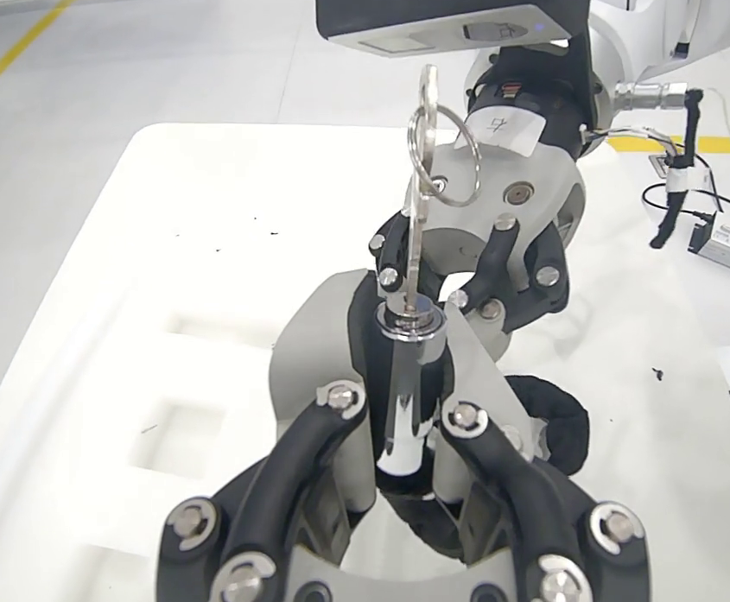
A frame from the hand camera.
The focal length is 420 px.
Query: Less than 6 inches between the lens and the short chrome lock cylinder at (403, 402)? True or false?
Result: true
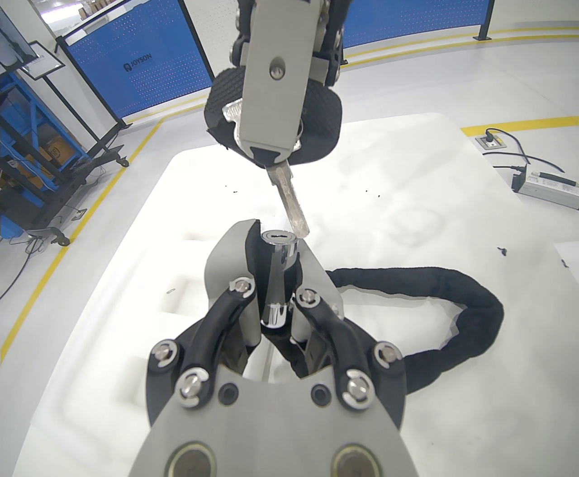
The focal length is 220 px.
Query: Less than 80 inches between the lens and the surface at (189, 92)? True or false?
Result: false
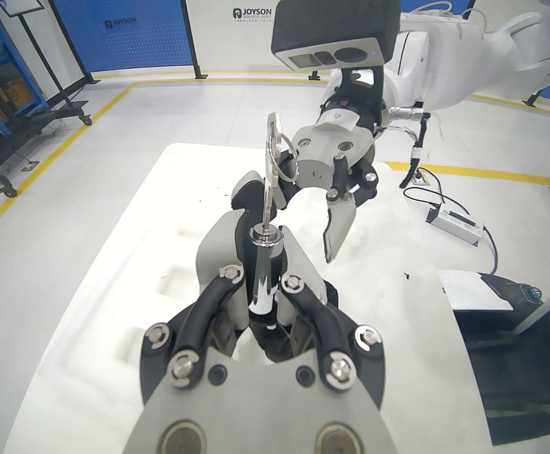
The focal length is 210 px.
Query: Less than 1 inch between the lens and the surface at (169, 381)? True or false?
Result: false
